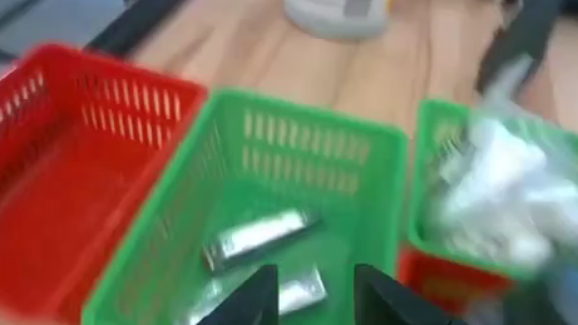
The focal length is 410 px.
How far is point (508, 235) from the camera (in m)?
0.218
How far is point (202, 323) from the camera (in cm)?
7.1
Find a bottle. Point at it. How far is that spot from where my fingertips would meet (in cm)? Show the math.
Where the fingertips would meet: pixel (322, 279), depth ≈ 11.0 cm
Bottle: pixel (339, 8), depth ≈ 35.5 cm
Ahead = object depth - fingertip depth = 35.5 - 11.0 = 24.5 cm
Right of the fingertips ≈ 3.8 cm
Down from the fingertips ≈ -19.5 cm
Distance = √(ahead² + right² + down²) = √(24.5² + 3.8² + (-19.5)²) = 31.5 cm
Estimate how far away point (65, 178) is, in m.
0.257
